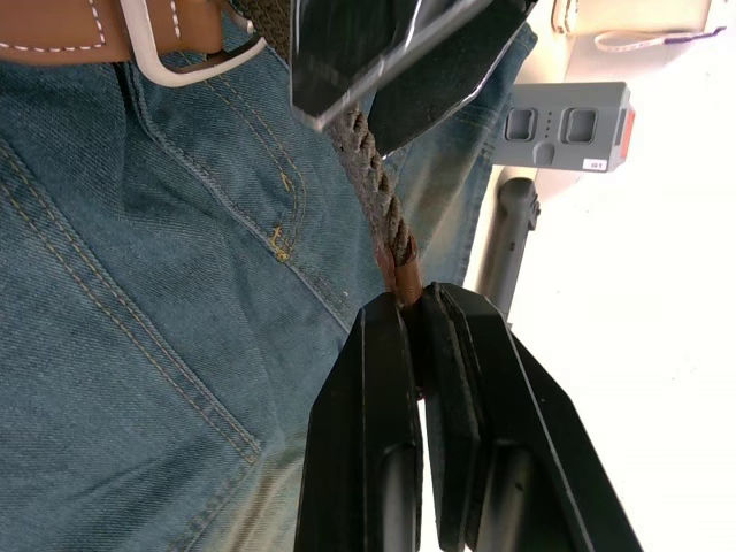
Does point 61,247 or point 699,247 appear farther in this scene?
point 699,247

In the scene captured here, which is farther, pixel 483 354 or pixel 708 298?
pixel 708 298

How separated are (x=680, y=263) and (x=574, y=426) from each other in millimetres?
626

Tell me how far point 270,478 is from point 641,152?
2.057ft

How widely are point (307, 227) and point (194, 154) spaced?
0.250 feet

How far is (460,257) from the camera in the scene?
46.7cm

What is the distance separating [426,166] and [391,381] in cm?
30.1

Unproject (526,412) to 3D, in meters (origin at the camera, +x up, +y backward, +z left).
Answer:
(-0.019, -0.061, -0.021)

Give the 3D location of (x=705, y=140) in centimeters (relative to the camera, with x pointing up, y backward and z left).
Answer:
(17.2, -59.1, -44.3)

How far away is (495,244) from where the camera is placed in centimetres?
55.6

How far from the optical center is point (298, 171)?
225 mm

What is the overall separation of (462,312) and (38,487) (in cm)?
16.4

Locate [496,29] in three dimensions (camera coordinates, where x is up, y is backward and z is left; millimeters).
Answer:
(52, -97, -27)

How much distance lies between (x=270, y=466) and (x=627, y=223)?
55.8cm

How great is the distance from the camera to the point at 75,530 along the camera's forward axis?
16.8 cm

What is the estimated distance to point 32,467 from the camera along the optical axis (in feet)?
0.49

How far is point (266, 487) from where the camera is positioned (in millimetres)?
258

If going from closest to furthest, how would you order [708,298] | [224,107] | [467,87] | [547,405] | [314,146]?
[547,405] → [467,87] → [224,107] → [314,146] → [708,298]

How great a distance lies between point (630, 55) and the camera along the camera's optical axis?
2.153 feet

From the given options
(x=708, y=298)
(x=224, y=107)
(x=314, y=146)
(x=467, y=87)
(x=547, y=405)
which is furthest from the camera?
(x=708, y=298)

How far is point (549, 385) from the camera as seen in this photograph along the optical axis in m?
0.07

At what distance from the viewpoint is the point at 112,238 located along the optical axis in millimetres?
154

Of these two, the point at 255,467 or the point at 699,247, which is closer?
the point at 255,467
